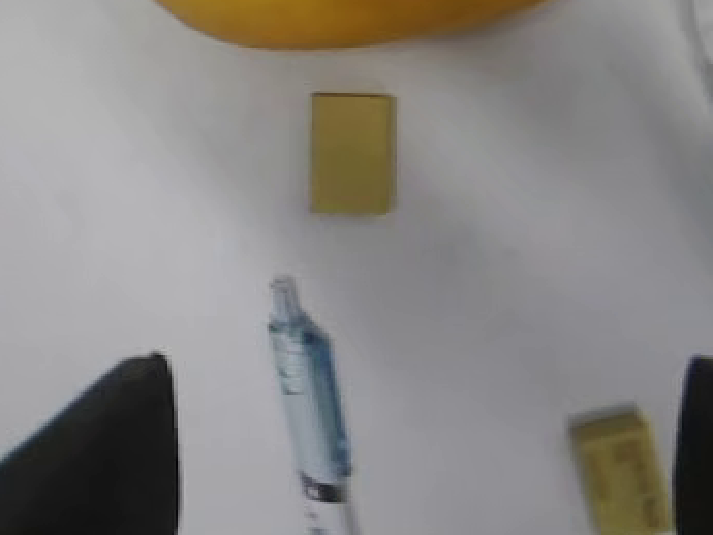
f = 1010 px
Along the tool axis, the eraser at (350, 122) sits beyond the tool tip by 153 millimeters.
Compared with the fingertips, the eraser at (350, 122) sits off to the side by 17 millimeters to the left.
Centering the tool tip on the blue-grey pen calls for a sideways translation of 31 millimeters to the left.
